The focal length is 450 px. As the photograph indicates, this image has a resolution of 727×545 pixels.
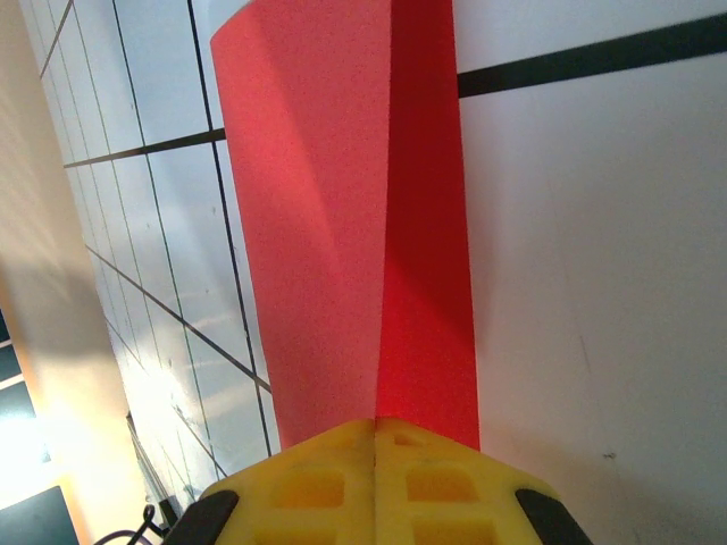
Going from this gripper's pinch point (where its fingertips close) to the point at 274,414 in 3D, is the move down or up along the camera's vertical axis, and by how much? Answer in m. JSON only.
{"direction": "down", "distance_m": 0.023}

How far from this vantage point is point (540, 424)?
0.264ft

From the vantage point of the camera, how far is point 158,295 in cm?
30.5

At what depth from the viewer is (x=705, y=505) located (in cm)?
6.2

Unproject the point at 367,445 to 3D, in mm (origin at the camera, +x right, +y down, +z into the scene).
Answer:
(1, 29, 77)

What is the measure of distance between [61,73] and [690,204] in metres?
0.490

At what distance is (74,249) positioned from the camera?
63.7 centimetres

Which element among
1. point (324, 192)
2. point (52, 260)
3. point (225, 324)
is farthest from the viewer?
point (52, 260)

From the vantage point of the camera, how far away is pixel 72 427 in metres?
0.678

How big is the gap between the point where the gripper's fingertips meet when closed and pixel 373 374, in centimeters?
1.9

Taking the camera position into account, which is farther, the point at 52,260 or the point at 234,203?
the point at 52,260

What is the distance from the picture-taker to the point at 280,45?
0.348 ft

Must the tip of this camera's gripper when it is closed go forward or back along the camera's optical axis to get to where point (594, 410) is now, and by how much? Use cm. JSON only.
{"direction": "back", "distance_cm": 2.2}

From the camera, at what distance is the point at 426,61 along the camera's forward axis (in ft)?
0.243

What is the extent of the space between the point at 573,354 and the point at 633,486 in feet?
0.072

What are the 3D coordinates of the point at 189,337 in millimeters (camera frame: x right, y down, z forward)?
(-104, 36, 269)

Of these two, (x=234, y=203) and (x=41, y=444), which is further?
(x=41, y=444)

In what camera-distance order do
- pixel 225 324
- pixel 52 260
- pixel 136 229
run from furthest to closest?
1. pixel 52 260
2. pixel 136 229
3. pixel 225 324

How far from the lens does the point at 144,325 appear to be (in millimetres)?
377

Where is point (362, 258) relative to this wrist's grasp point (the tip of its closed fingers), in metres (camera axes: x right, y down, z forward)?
(-0.002, -0.039, 0.008)

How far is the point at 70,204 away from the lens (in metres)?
0.626

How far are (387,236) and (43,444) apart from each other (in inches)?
31.12

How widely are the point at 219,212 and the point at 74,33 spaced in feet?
0.804

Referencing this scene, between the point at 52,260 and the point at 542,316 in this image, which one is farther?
the point at 52,260

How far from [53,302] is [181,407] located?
425 mm

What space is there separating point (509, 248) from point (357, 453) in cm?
4.3

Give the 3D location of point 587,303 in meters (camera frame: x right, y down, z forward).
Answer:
(0.034, 0.004, 0.068)
